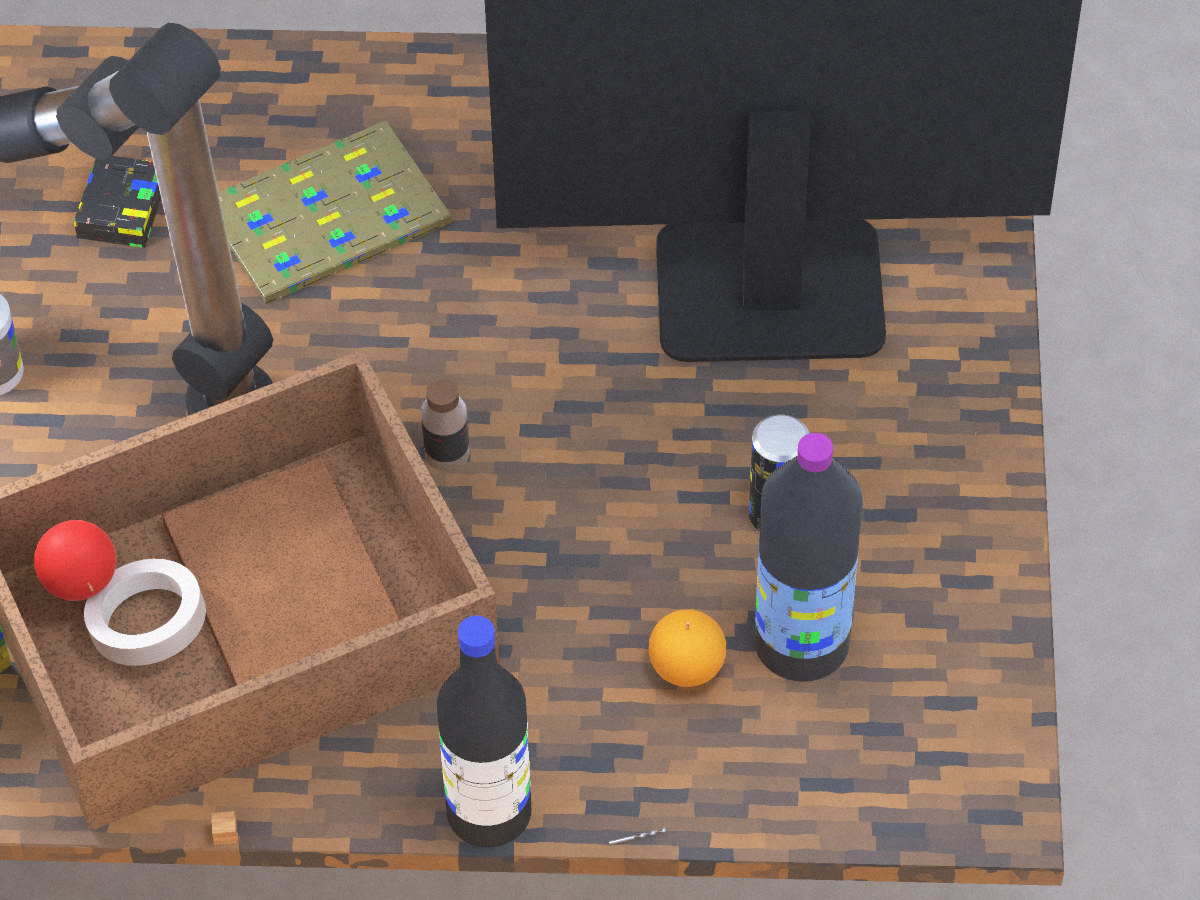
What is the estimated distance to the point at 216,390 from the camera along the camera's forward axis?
3332 millimetres

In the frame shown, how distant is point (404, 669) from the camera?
320.2 centimetres

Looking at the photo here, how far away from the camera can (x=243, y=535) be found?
3.324m

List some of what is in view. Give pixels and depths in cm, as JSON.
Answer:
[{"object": "bottle", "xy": [484, 743], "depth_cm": 301.1}]

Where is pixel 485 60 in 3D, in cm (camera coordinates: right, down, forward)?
(-11.8, -40.3, 368.8)

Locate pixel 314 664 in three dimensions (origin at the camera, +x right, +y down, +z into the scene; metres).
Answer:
(-0.251, 0.188, 3.131)

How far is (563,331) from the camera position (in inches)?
137.27

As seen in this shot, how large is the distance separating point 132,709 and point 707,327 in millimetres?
679

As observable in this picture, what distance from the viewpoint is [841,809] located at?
317.9 cm

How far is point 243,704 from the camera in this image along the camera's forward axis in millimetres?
3126

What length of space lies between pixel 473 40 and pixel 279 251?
0.342 meters

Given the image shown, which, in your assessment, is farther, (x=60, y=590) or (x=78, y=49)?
(x=78, y=49)

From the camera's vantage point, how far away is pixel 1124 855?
13.813ft

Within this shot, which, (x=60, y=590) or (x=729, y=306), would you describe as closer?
(x=60, y=590)

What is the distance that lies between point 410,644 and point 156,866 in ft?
3.758

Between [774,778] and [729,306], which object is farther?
[729,306]

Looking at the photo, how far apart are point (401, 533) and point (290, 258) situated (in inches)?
13.47

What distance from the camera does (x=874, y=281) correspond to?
350.6 cm
